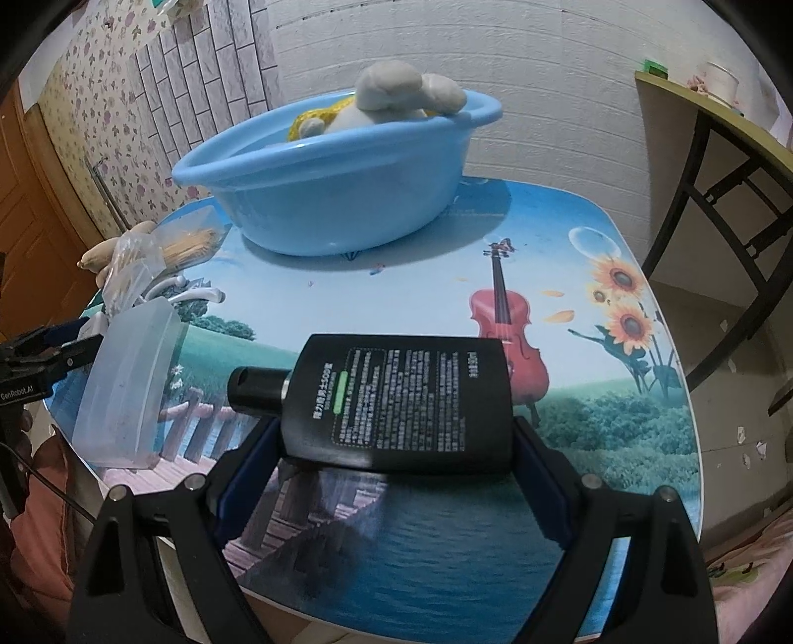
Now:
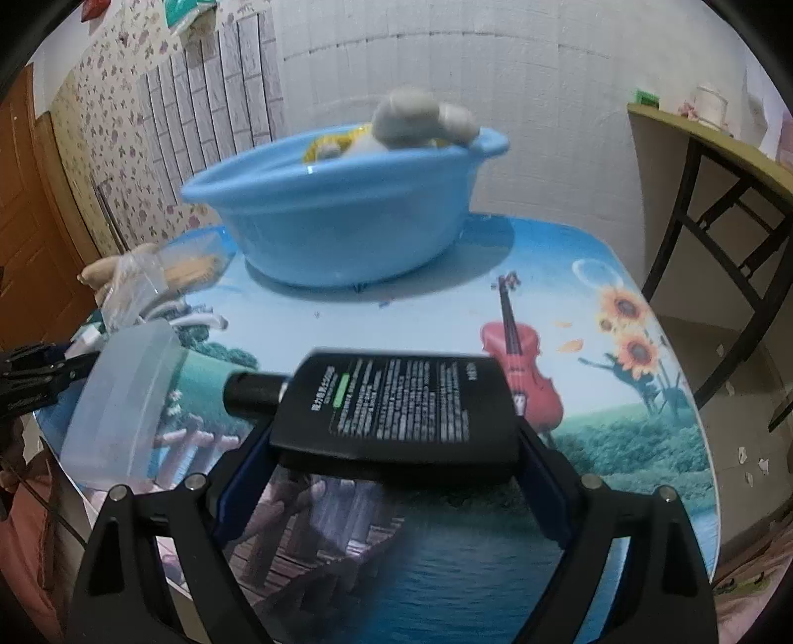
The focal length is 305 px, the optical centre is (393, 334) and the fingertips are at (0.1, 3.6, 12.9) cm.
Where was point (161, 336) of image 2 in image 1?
[161, 314]
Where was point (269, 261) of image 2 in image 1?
[263, 233]
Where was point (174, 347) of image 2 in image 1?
[174, 323]
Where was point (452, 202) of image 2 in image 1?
[443, 169]
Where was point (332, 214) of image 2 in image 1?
[321, 187]
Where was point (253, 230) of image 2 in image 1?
[245, 205]
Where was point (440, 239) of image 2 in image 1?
[432, 205]
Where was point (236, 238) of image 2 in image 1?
[229, 213]
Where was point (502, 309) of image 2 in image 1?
[493, 277]
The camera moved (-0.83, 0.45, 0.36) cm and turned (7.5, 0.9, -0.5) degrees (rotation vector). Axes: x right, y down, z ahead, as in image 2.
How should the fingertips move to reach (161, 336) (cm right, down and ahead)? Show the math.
Same point in image 1: (161, 314)
Lens distortion: too large to triangulate
Estimated depth: about 15.4 cm
Right of the camera: about -14.9 cm
Down from the camera: about 0.1 cm
Offset = (right, down, depth) - fingertips = (-14.9, 0.1, 15.4) - (0.1, 3.6, 12.9) = (-15.0, -3.5, 2.5) cm
Is that point where the fingertips would close? no
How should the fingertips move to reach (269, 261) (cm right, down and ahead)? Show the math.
Same point in image 1: (263, 233)
Lens distortion: too large to triangulate
Estimated depth: about 18.6 cm
Right of the camera: about -8.2 cm
Down from the camera: about -4.8 cm
Offset = (right, down, depth) - fingertips = (-8.2, -4.8, 18.6) - (0.1, 3.6, 12.9) = (-8.3, -8.4, 5.7) cm
Is that point where the fingertips would close? no
